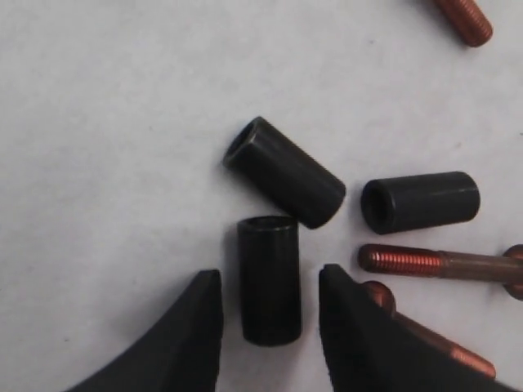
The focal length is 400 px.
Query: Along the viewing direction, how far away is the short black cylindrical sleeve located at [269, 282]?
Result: 10.8 cm, roughly.
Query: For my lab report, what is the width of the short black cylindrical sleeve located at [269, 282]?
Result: Probably around 1.7 cm.
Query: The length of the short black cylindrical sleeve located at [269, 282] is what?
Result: Somewhere around 3.5 cm.
